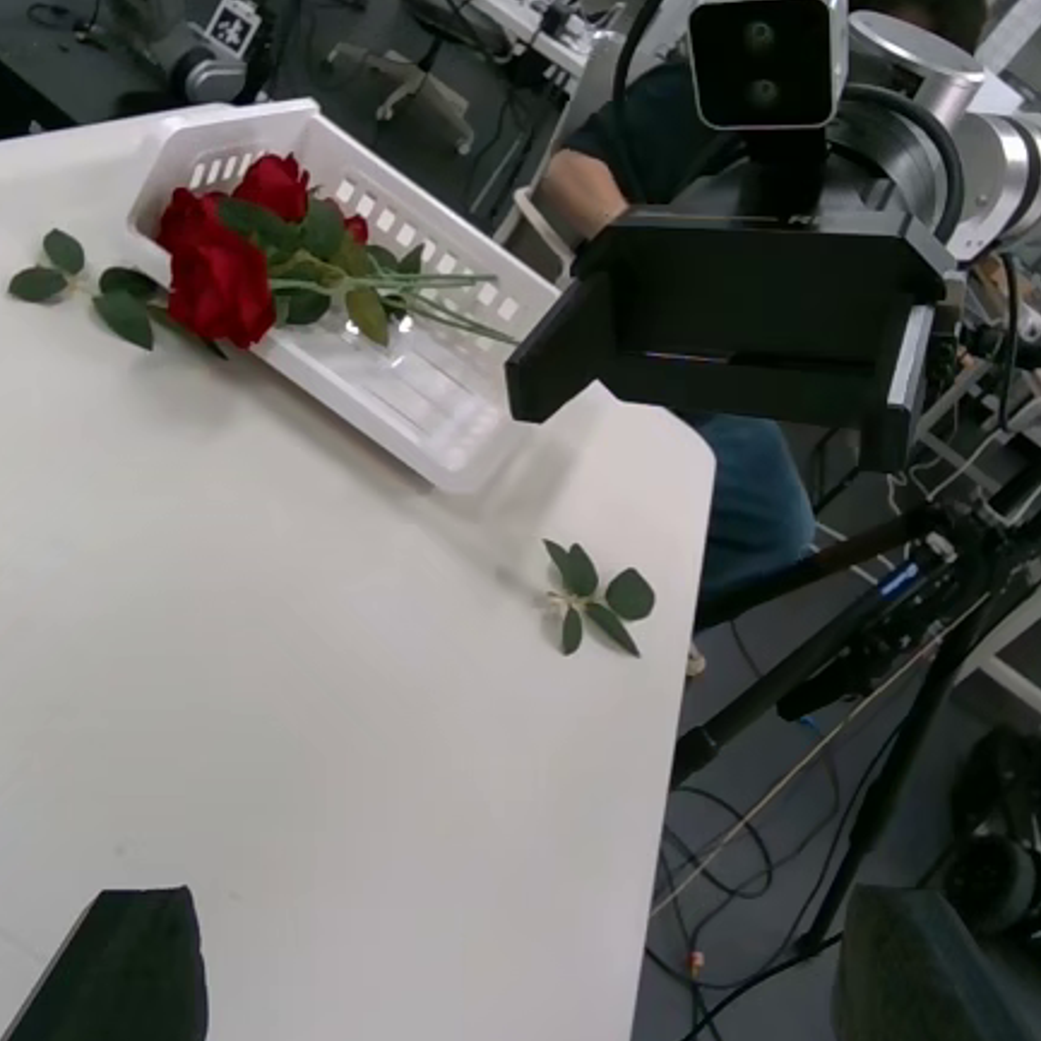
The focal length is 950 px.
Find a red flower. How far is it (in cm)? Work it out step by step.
Pixel: (272, 183)
Edge pixels: (248, 169), (307, 196)
Size in the image = √((307 − 248)² + (196 − 169)²) = 65 px
Real size ≈ 5.1 cm
Depth = focal length × real size / size in the image = 950 × 5.1 / 65 = 74.5 cm
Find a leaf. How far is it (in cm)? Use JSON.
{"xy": [628, 595], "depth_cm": 79.5}
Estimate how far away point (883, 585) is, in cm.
128.9
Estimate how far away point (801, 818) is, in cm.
200.5
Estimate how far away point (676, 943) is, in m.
1.592
